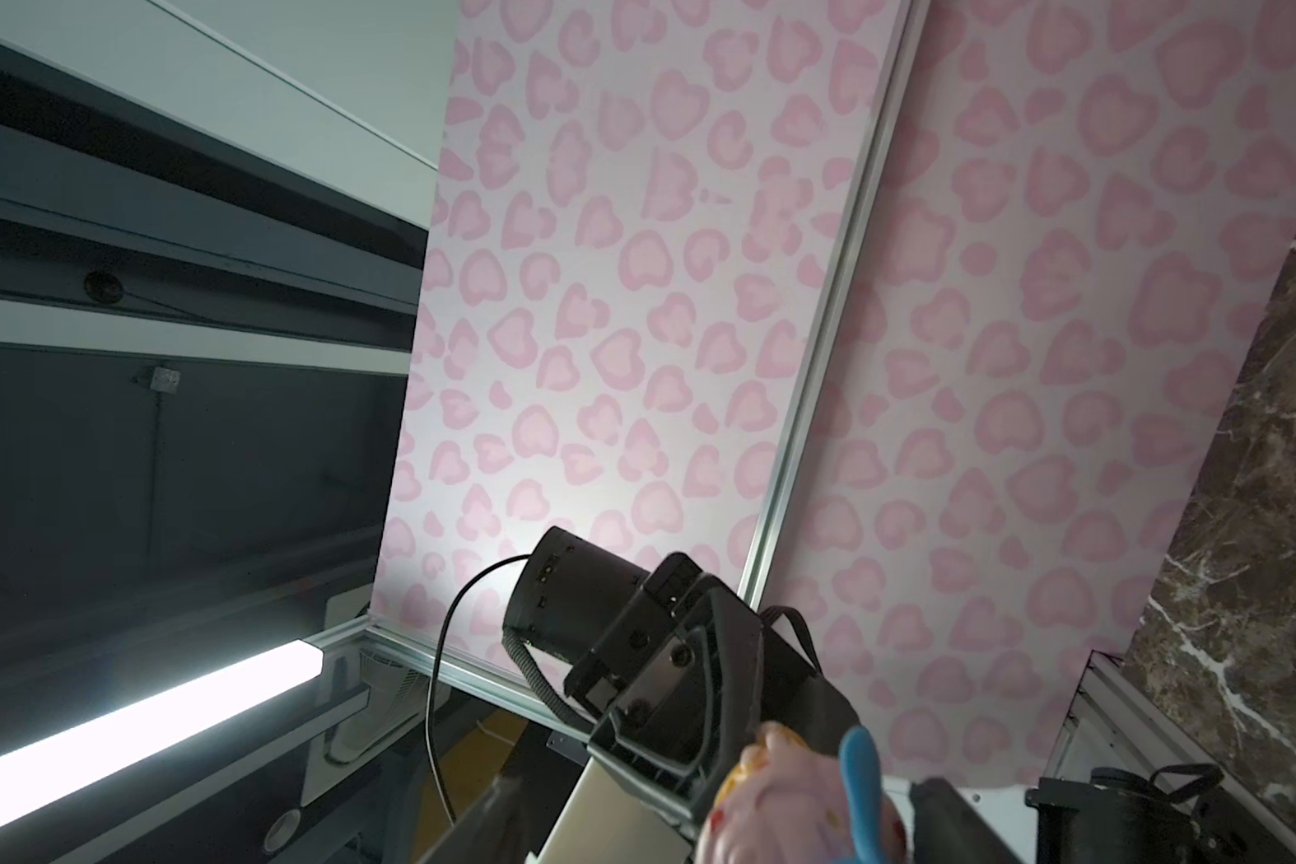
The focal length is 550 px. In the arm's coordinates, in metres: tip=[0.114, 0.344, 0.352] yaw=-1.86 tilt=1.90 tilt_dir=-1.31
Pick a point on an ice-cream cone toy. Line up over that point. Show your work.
Ice-cream cone toy: at (794, 856)
Where the gripper would land: (717, 812)
Error right in the picture ~ -0.002 m
Error up in the picture ~ -0.015 m
Picture right, in the arm's axes = (cos(yaw), sin(yaw)) = (cos(-1.86), sin(-1.86)) = (-0.285, -0.958)
Picture up, in the arm's axes = (-sin(yaw), cos(yaw)) = (0.958, -0.285)
Move = error right * picture right + error up * picture up = -0.002 * (-0.285, -0.958) + (-0.015) * (0.958, -0.285) = (-0.014, 0.006) m
Goal = tip + move = (0.114, 0.344) + (-0.014, 0.006) = (0.100, 0.350) m
Distance to move = sqrt((-0.014)**2 + 0.006**2) = 0.015 m
Lined up already (within 0.02 m)? 0.015 < 0.02, so yes
